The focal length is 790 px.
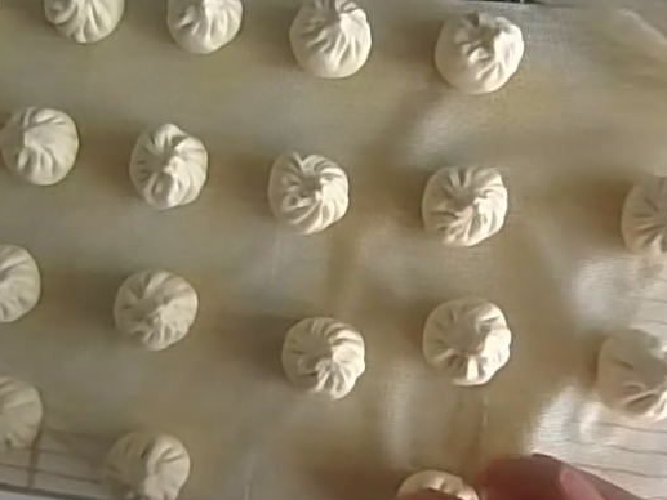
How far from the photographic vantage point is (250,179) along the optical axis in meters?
0.55

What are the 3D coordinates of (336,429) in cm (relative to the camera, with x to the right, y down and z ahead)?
(0.0, 12.1, 54.6)

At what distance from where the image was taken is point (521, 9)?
1.896ft

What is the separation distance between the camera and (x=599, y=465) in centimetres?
55.2

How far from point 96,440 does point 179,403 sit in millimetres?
67

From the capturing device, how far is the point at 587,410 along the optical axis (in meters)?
0.55

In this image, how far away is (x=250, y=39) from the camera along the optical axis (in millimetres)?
551

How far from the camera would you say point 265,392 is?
0.54 m

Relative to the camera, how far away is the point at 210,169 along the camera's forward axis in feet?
1.79

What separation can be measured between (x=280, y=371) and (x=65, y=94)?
0.813ft

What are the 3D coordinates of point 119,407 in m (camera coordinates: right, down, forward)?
(-0.147, 0.109, 0.532)

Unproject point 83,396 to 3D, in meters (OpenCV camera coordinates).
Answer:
(-0.175, 0.103, 0.538)

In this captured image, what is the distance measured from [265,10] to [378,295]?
0.702 ft

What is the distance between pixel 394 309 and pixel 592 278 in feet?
0.42

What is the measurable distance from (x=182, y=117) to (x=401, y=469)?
0.28 meters

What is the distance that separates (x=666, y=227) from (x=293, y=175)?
231mm

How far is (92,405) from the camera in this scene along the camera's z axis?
0.54 m

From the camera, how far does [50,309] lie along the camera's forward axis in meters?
0.54
